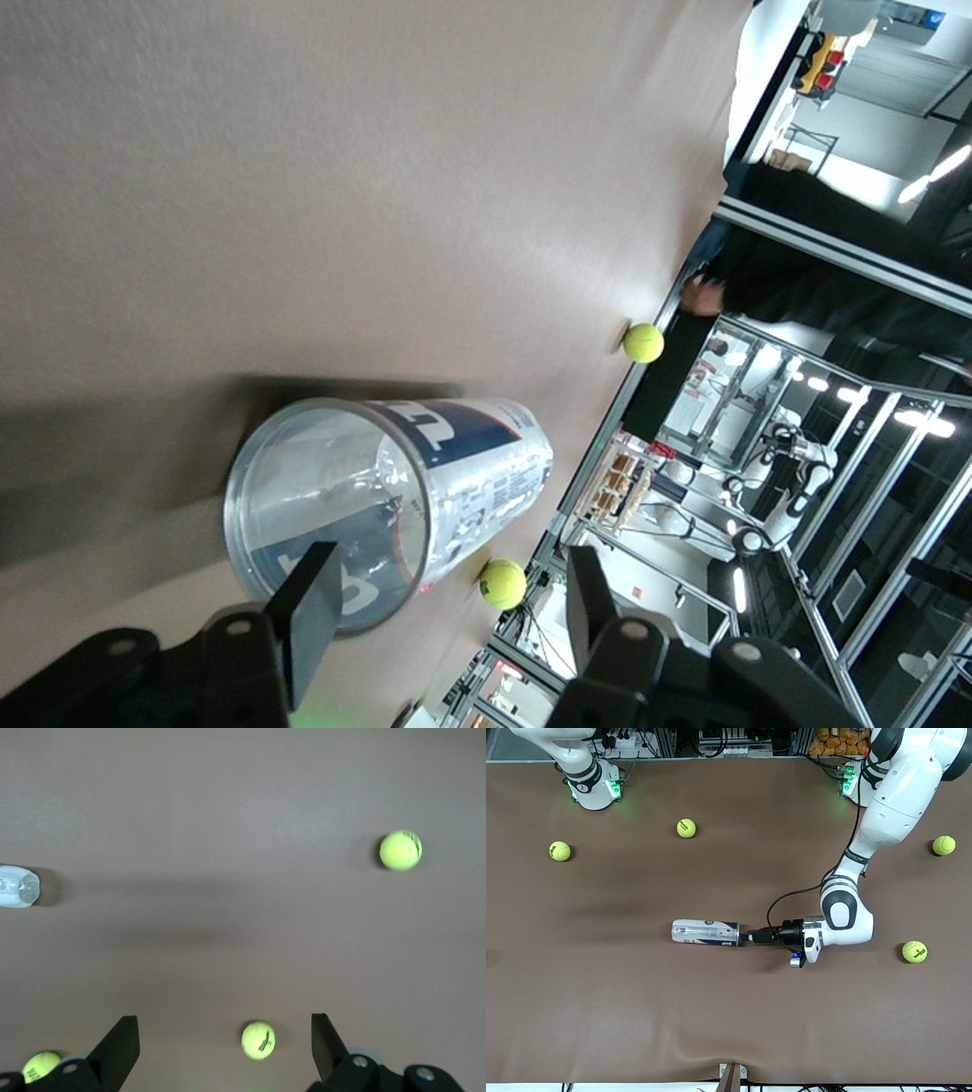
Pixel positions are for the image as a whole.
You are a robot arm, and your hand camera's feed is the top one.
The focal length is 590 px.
<question>If you measured from the camera, would the can seen at 440,471 or pixel 185,114 be closer?
a. the can seen at 440,471
b. pixel 185,114</question>
<answer>b</answer>
<question>Estimate how far from the lens pixel 126,665 is.
a. 5.3 cm
b. 10.2 cm</question>
<answer>b</answer>
<question>Please report the distance between the lens and pixel 188,471.
a. 11.5 cm
b. 16.9 cm</question>
<answer>b</answer>
<question>Please compare pixel 86,97 and pixel 122,571 and say which is nearer to the camera.
a. pixel 122,571
b. pixel 86,97</question>
<answer>b</answer>
<question>What is the depth value of pixel 141,246?
a. 12.0 cm
b. 2.5 cm
c. 26.4 cm
d. 5.5 cm</question>
<answer>a</answer>
<question>Calculate the distance from the can seen at 440,471 to pixel 126,665.
a. 9.9 cm
b. 14.9 cm</question>
<answer>a</answer>
